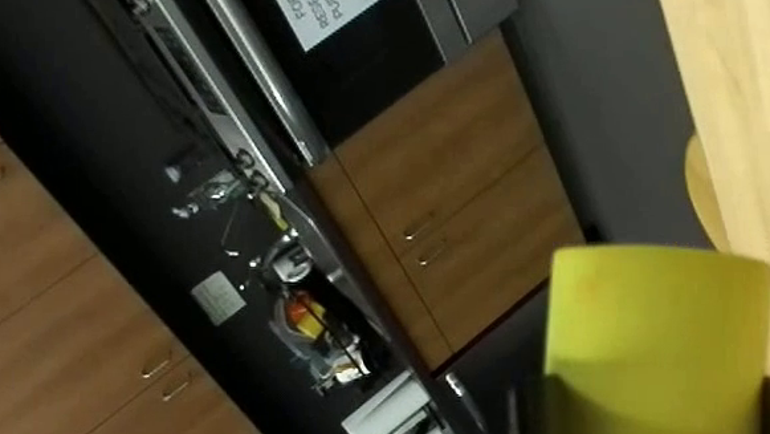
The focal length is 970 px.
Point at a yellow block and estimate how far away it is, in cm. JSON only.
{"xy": [656, 308], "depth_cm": 15.6}
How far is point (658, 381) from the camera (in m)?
0.156
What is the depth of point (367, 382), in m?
3.053
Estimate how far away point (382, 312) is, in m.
2.855
